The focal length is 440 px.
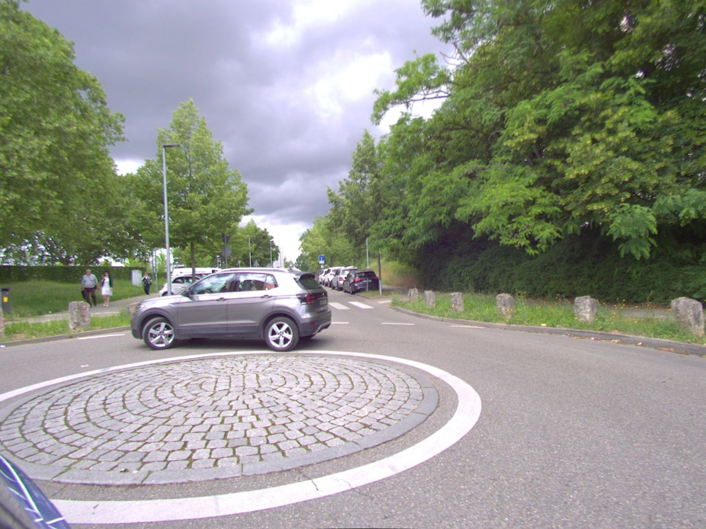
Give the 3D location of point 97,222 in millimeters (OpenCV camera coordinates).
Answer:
(-27240, -4349, 48070)

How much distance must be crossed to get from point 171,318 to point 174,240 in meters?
12.5

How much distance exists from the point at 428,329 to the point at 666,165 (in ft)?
23.3

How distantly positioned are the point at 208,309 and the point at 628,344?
784cm

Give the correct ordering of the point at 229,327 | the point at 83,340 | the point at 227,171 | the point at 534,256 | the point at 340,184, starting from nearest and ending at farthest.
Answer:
the point at 229,327
the point at 83,340
the point at 534,256
the point at 227,171
the point at 340,184

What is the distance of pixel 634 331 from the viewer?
8.40 metres

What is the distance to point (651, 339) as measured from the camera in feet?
26.5

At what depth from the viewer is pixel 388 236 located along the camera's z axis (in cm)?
2225

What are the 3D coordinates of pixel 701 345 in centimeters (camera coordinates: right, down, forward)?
(587, 133, 720)

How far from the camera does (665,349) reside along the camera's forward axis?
7.23 m

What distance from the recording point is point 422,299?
659 inches

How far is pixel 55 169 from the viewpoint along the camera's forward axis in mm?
19970

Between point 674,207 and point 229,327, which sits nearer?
point 229,327

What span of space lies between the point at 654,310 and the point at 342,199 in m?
16.0

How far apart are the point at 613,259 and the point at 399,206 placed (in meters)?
11.2

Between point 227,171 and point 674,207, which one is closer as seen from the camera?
point 674,207

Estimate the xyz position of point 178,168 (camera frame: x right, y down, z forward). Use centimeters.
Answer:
(-847, -453, 2167)

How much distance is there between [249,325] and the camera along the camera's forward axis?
27.8 ft

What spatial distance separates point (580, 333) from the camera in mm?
9394

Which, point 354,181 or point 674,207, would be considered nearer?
point 674,207

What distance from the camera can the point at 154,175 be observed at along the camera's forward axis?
20814 mm

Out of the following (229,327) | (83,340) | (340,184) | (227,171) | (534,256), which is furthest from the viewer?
(340,184)

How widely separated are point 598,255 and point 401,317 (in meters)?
6.72
